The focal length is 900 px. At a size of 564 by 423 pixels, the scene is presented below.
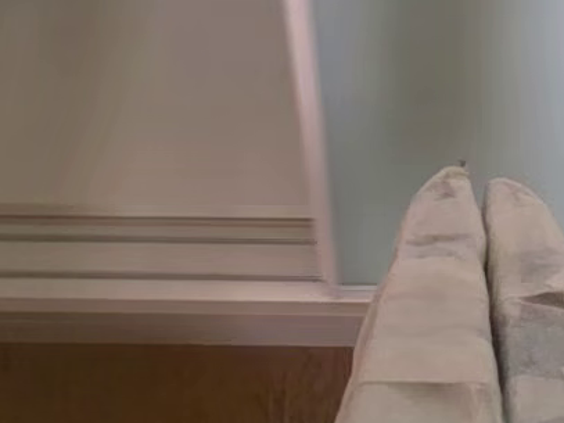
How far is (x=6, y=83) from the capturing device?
100.7cm

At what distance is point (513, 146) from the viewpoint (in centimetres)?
63.8

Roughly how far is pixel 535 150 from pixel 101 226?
435 mm

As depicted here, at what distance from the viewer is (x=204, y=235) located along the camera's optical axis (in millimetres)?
869

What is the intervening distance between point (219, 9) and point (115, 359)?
417 millimetres

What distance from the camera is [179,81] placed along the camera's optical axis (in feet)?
3.237

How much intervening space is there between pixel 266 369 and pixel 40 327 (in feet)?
0.715

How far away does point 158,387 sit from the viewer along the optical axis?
0.860 meters

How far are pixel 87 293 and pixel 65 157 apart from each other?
163 millimetres

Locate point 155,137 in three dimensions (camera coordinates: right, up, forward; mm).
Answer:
(-124, 74, 944)

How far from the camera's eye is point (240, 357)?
86.9 centimetres

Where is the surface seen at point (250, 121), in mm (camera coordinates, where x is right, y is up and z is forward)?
(-29, 92, 945)

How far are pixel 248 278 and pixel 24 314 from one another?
211mm

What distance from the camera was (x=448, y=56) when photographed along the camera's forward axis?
0.575 m

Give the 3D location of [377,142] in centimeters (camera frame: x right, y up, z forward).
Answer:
(7.1, 4.9, 64.7)

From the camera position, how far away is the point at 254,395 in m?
0.846

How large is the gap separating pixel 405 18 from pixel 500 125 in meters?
0.117

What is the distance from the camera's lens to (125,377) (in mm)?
870
